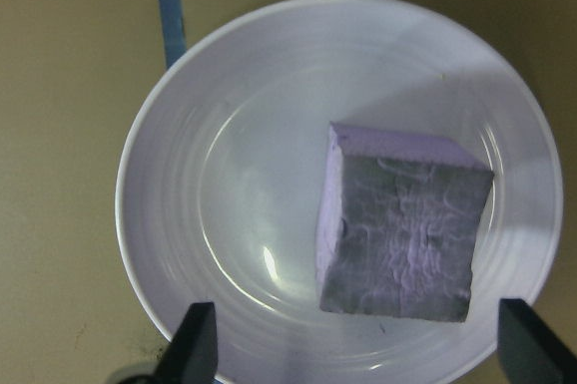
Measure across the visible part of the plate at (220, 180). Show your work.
Actual span ≈ 19.7 cm
Edge pixels: (117, 189), (561, 189)
Apparent span = 561 - 117 = 444 px
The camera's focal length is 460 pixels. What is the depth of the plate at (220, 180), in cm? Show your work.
Distance = focal length * actual span / apparent span = 460 * 19.7 / 444 = 20.4 cm
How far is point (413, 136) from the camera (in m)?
0.22
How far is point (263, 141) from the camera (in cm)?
22.1
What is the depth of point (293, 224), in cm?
23.2
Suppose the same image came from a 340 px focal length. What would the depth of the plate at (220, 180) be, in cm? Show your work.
Distance = focal length * actual span / apparent span = 340 * 19.7 / 444 = 15.1 cm
